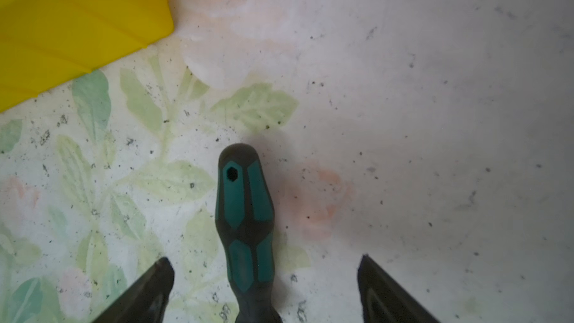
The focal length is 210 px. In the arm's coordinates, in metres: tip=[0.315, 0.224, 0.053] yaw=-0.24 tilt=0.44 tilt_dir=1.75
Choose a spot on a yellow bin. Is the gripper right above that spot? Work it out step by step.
Yellow bin: pixel (66, 7)
Spot straight below the gripper: (268, 247)
Offset right in the image: about -0.077 m
Offset up in the image: about 0.103 m
Image right, in the arm's axes = (cos(yaw), sin(yaw)) = (cos(-0.24), sin(-0.24)) = (0.971, -0.238)
Image up, in the arm's axes = (-sin(yaw), cos(yaw)) = (0.238, 0.971)
Move = offset right * image right + offset up * image up = -0.077 * (0.971, -0.238) + 0.103 * (0.238, 0.971) = (-0.050, 0.118) m
New position = tip + move = (0.315, 0.224) + (-0.050, 0.118) = (0.265, 0.342) m
Distance to move = sqrt((-0.050)^2 + 0.118^2) = 0.128 m
Lined up (within 0.02 m)? 0.128 >= 0.02, so no
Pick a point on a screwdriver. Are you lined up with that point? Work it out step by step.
Screwdriver: pixel (243, 205)
Spot straight below the gripper: (268, 247)
Offset right in the image: about -0.012 m
Offset up in the image: about 0.022 m
Image right, in the arm's axes = (cos(yaw), sin(yaw)) = (cos(-0.24), sin(-0.24)) = (0.971, -0.238)
Image up, in the arm's axes = (-sin(yaw), cos(yaw)) = (0.238, 0.971)
Move = offset right * image right + offset up * image up = -0.012 * (0.971, -0.238) + 0.022 * (0.238, 0.971) = (-0.006, 0.024) m
New position = tip + move = (0.315, 0.224) + (-0.006, 0.024) = (0.309, 0.248) m
Distance to move = sqrt((-0.006)^2 + 0.024^2) = 0.025 m
Lined up (within 0.02 m)? 0.025 >= 0.02, so no
